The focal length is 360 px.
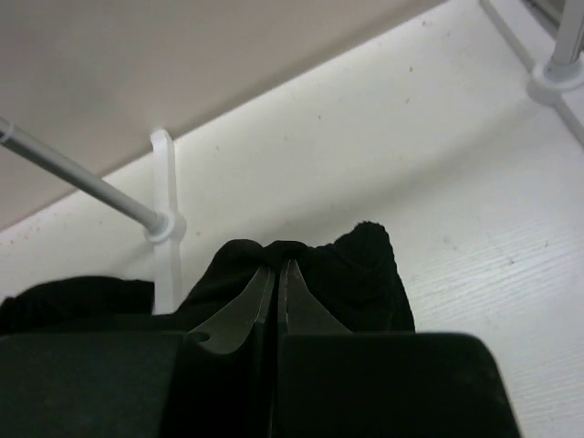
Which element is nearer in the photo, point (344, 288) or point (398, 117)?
point (344, 288)

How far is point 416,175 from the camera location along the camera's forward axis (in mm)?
439

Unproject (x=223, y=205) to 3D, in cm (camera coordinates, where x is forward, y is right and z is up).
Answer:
(53.0, -10.3, 2.3)

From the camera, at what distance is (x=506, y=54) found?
1.503ft

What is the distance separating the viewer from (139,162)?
637 millimetres

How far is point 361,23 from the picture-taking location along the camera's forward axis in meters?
0.546

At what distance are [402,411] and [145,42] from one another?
1.843 ft

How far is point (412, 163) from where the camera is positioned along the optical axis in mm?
447

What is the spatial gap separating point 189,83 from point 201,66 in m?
0.036

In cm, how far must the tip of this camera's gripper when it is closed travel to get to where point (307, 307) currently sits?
5.6

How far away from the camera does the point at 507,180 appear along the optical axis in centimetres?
39.8

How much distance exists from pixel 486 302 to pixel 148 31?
20.52 inches

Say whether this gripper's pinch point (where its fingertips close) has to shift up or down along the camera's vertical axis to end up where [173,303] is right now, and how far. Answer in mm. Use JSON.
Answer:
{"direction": "down", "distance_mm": 89}

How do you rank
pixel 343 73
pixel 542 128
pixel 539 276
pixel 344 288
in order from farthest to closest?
pixel 343 73 > pixel 542 128 > pixel 539 276 > pixel 344 288

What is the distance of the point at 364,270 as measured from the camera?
0.593 feet

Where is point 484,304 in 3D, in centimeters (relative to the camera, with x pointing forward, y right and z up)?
(36.0, 19.2, -8.3)

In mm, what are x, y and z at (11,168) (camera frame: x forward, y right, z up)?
(598, -474, 89)

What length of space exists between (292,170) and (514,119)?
28.1 centimetres

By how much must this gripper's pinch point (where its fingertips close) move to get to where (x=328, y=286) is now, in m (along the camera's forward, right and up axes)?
(0.026, 0.022, -0.012)

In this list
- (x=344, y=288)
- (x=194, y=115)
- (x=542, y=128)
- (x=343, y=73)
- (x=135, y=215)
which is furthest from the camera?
(x=194, y=115)

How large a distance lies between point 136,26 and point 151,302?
0.365 meters

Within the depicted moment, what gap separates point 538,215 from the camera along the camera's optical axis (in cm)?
37.3

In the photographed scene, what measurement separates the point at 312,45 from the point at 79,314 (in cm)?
51.9

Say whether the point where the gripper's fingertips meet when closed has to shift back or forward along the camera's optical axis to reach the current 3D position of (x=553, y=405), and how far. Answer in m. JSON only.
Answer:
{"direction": "forward", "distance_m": 0.162}

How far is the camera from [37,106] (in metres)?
0.517

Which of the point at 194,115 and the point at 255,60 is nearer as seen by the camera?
the point at 255,60
